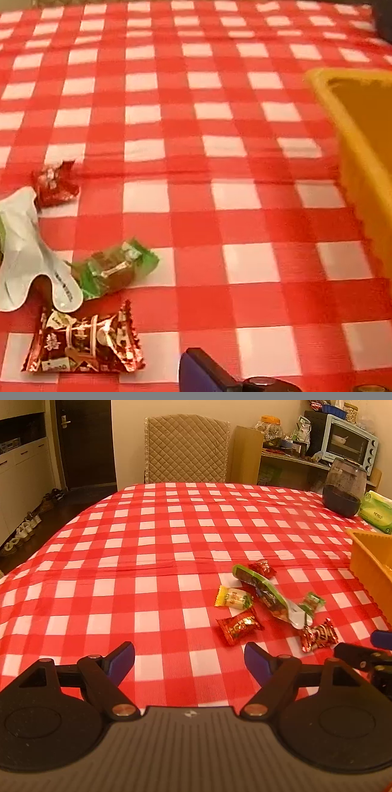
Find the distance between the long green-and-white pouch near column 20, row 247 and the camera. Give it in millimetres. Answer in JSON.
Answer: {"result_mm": 236}
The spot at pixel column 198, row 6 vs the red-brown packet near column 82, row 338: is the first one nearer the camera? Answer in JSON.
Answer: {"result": false}
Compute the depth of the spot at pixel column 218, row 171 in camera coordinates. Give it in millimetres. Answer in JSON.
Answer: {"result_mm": 327}
